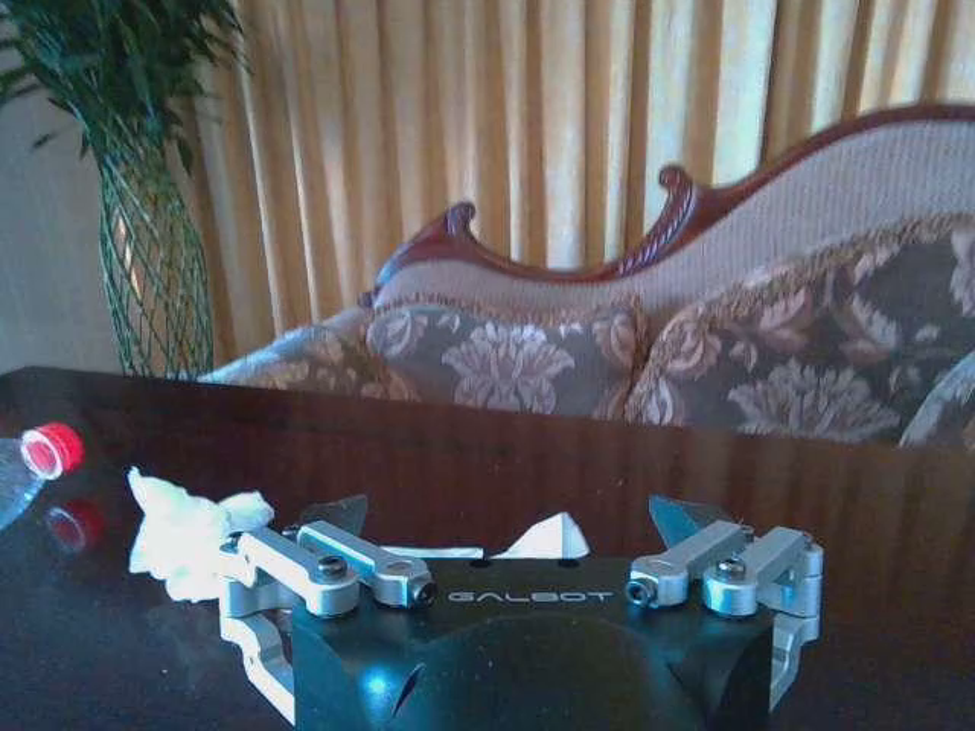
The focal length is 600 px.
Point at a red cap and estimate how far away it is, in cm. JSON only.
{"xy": [52, 450], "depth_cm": 37.3}
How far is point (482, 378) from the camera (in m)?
1.453
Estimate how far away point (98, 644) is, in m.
0.263
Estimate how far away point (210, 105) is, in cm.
235.0
